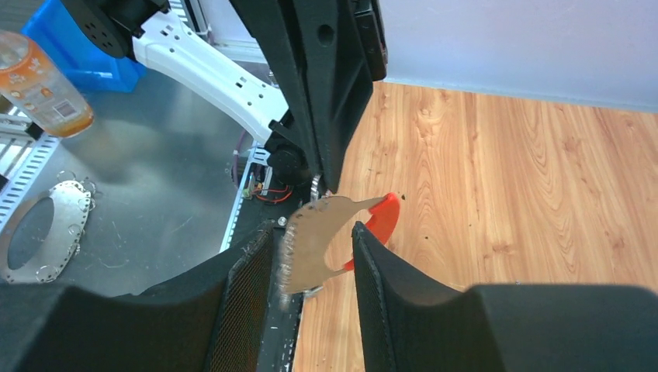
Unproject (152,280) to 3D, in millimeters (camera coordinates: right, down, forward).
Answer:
(-244, 135, 466)

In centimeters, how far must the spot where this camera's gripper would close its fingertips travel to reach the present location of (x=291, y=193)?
38.4

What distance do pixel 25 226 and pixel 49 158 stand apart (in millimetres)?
126

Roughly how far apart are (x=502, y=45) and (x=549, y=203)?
309 millimetres

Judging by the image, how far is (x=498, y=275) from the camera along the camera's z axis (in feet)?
1.576

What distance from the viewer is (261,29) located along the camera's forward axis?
0.162m

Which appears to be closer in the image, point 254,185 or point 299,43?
point 299,43

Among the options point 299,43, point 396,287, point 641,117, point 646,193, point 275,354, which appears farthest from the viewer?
point 641,117

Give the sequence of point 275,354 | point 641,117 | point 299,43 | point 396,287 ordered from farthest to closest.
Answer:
point 641,117 > point 275,354 > point 299,43 > point 396,287

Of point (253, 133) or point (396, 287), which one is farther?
point (253, 133)

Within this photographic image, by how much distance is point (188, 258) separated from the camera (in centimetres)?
48.2

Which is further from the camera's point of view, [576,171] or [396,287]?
[576,171]

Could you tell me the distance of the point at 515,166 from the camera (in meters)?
0.574

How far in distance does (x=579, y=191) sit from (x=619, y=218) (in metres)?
0.068

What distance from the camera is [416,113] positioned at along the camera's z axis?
2.063ft

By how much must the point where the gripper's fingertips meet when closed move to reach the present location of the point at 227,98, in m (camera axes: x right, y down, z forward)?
(-0.116, -0.126, 0.263)

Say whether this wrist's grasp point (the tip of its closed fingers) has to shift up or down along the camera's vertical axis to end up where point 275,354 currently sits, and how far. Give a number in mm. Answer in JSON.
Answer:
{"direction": "down", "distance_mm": 199}

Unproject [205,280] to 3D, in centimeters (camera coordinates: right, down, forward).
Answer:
(-2.9, 2.3, 7.9)

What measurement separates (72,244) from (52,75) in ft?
0.843

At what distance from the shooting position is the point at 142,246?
0.489 meters

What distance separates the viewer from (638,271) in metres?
0.486

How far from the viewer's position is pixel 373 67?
0.206 m

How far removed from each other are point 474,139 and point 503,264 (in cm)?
22.8

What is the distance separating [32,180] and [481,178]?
74.4 centimetres

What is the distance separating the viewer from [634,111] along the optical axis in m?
0.639

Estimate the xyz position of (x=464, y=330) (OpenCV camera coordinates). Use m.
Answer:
(0.015, 0.016, 0.036)

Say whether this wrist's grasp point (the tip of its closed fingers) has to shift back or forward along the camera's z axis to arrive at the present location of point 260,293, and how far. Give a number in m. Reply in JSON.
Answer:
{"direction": "back", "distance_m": 0.039}
